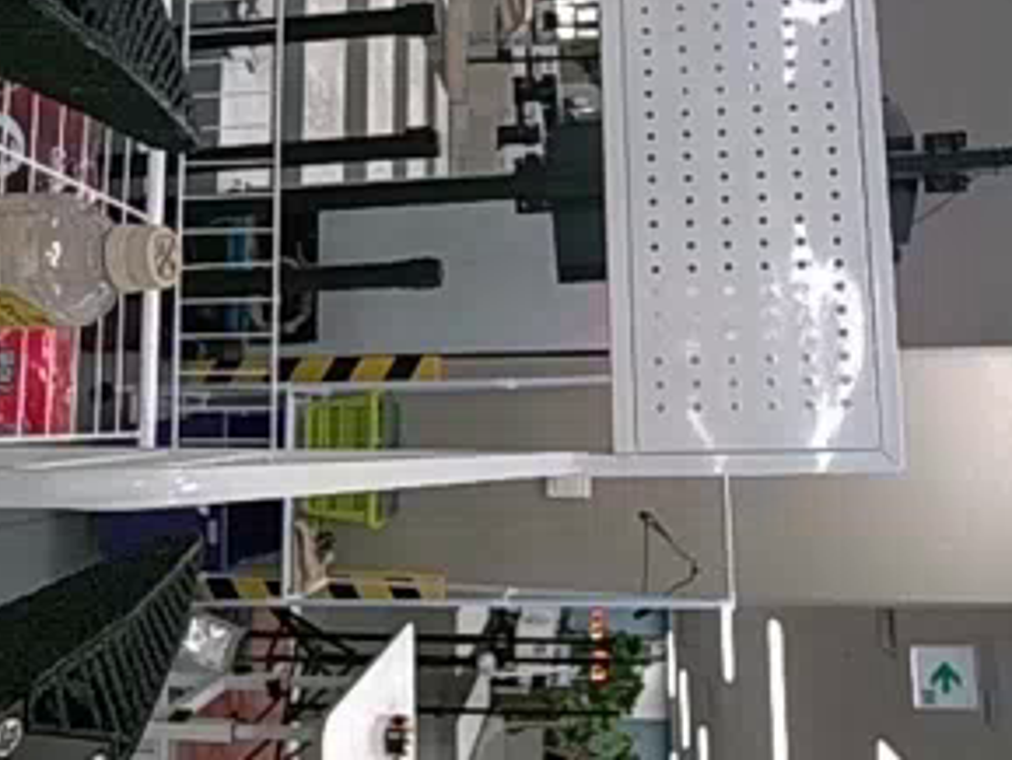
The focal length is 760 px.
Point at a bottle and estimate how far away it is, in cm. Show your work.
Location: (1, 260)
Edge pixels: (21, 197), (27, 326)
Span in pixels = sqrt((27 - 21)**2 + (326 - 197)**2) = 129 px
Physical span ~ 5.8 cm
Depth = focal length * physical span / span in pixels = 760 * 5.8 / 129 = 34.2 cm
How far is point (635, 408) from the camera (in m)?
0.518
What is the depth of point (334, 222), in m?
2.375
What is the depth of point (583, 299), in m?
2.248
